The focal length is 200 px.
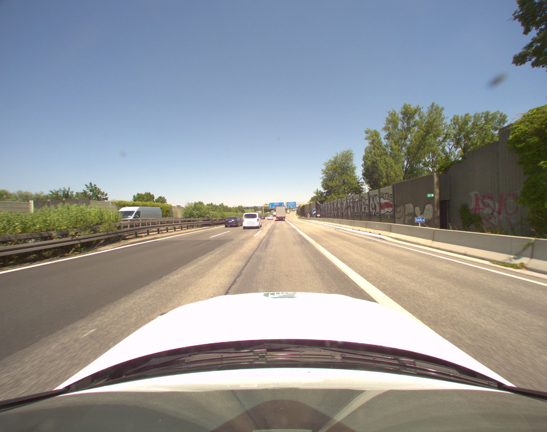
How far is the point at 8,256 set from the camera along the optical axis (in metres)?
7.49

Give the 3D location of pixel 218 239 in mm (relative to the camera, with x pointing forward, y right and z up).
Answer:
(13461, -3839, -1621)

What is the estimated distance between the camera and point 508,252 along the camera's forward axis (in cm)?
596

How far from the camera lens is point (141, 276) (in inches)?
213

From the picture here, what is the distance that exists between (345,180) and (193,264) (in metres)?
42.8

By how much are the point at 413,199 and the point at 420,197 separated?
22.1 inches

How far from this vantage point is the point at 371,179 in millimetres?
38030

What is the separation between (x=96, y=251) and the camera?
406 inches

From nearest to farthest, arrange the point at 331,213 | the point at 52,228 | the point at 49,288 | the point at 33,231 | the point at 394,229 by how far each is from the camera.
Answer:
the point at 49,288 < the point at 33,231 < the point at 52,228 < the point at 394,229 < the point at 331,213

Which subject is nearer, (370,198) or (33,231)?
(33,231)

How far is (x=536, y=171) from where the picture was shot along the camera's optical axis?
21.6ft

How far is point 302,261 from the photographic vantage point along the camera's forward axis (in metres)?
6.77

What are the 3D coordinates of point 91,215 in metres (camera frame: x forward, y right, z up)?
(10.67, -9.71, -0.06)

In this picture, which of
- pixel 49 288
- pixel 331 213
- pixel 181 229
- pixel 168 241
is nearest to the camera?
pixel 49 288

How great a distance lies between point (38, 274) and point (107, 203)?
37577 millimetres

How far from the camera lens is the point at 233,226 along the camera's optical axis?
88.6 ft

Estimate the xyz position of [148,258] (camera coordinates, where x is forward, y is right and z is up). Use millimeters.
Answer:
(7928, -5008, -1686)

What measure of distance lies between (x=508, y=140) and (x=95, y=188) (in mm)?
57457

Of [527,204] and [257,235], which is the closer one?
[527,204]

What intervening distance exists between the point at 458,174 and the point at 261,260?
1089cm

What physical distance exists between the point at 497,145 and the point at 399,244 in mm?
5456

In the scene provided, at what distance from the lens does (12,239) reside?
7.51m

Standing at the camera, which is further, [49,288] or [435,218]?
[435,218]
